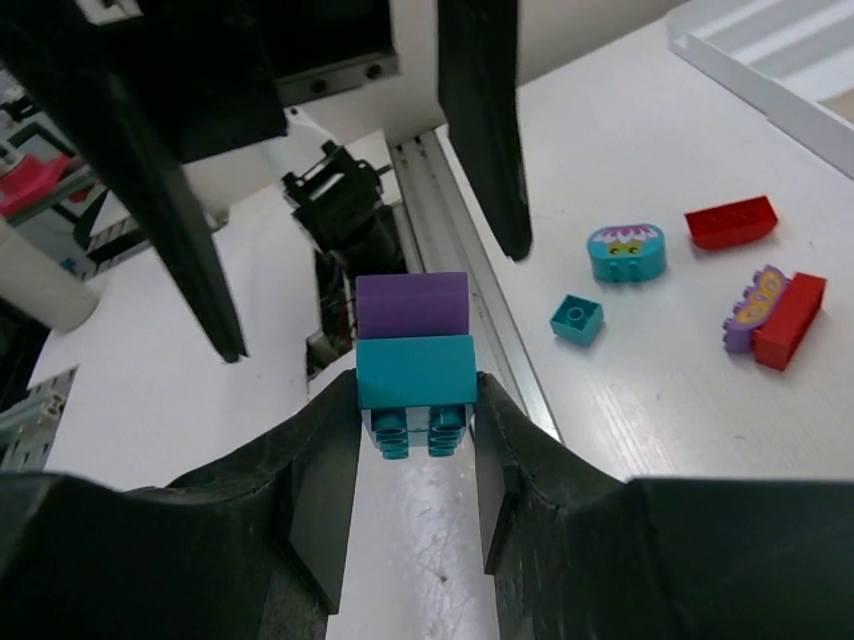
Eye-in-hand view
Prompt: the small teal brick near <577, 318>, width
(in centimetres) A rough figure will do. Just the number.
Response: 4

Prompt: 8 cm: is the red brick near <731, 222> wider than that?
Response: no

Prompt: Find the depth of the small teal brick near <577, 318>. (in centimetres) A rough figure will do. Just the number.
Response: 42

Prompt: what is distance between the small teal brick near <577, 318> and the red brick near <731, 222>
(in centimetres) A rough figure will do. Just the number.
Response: 15

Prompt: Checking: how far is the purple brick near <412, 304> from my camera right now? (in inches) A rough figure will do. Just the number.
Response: 6

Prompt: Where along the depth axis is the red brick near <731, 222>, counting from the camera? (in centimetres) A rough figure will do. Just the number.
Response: 43

